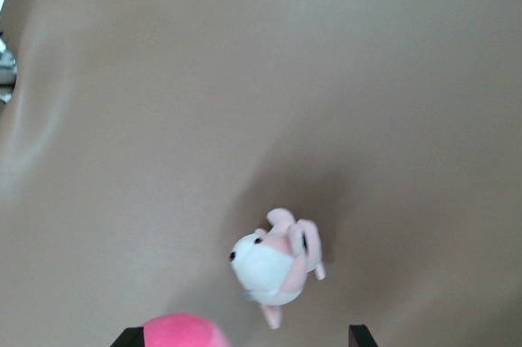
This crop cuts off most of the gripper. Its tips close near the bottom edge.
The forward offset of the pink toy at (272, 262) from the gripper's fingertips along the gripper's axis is 31.1 cm.
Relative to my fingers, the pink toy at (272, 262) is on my right.
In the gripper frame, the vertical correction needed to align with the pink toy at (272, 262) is 5.6 cm down.
